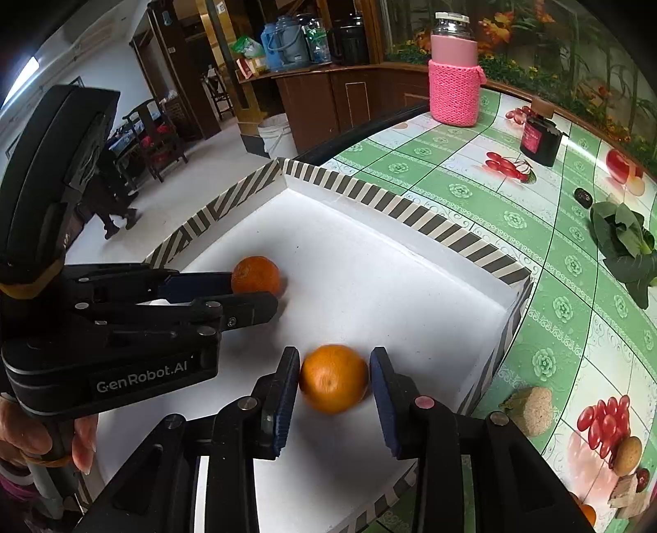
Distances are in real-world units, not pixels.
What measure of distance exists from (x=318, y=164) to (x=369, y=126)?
10.3 centimetres

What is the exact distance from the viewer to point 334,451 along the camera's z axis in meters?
0.110

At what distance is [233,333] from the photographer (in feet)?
0.516

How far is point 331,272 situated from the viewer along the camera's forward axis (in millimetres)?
171

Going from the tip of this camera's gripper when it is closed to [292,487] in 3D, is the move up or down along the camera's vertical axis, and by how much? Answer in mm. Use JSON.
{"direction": "down", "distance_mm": 65}

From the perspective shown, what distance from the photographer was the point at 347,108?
3.497 ft

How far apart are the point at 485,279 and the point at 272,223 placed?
17.0 cm

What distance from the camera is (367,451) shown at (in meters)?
0.108

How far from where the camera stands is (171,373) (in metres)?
0.066

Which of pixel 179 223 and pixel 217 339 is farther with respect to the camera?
pixel 179 223

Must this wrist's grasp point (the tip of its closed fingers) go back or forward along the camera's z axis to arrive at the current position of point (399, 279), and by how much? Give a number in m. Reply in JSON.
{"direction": "forward", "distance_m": 0.029}

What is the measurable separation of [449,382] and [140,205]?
9.920 ft

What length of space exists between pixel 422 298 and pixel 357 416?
0.261ft

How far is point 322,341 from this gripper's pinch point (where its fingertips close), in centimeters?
1.9

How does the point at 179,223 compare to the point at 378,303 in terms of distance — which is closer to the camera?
the point at 378,303

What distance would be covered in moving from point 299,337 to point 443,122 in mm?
367

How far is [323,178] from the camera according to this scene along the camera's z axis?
18.8 centimetres

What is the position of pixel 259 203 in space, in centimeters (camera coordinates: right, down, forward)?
(-6.7, -8.3, 22.3)

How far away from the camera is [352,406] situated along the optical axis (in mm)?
110

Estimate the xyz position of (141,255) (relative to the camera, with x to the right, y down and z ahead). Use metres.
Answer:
(-1.425, -0.273, 1.508)

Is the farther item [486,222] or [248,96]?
[248,96]

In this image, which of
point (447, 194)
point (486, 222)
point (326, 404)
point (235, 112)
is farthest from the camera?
point (235, 112)

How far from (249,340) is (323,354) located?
2.52 inches

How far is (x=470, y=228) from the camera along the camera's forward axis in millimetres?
175

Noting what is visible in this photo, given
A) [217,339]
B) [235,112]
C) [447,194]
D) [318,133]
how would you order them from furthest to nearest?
[235,112], [318,133], [447,194], [217,339]

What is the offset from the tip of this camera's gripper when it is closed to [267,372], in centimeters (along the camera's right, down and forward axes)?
(-3.8, 1.1, 1.0)

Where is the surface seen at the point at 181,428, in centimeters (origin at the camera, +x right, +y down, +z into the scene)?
(-4.6, 4.3, 6.1)
